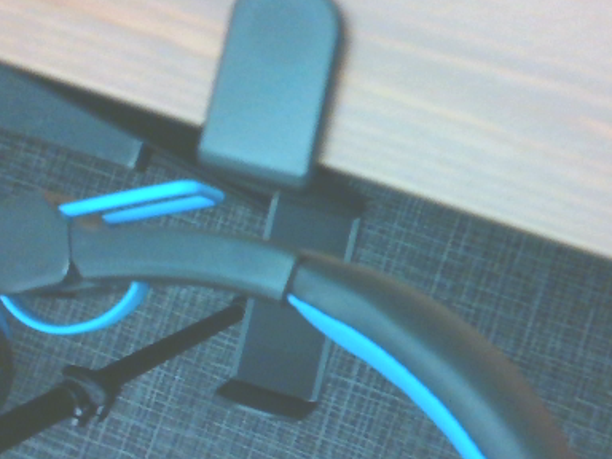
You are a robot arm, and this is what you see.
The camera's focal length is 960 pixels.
Operator: Find the depth of the point at (279, 121). [centimeters] Leave out the unit.
Robot: 30.6
Operator: Find the depth of the point at (558, 329). [centimeters] Leave out the unit.
Robot: 100.6
Operator: Find the depth of the black clamp hook located at (273, 80). [centimeters] Leave out the unit.
Robot: 30.6
Operator: Find the depth of the point at (455, 3). [centimeters] Leave out the unit.
Robot: 30.7
Operator: Find the depth of the point at (345, 360). [centimeters] Leave out the unit.
Robot: 104.4
Operator: Find the depth of the point at (365, 139). [centimeters] Leave out the unit.
Robot: 30.9
Operator: Distance of the point at (255, 375) from the lens? [centimeters] Leave out the unit.
Robot: 40.7
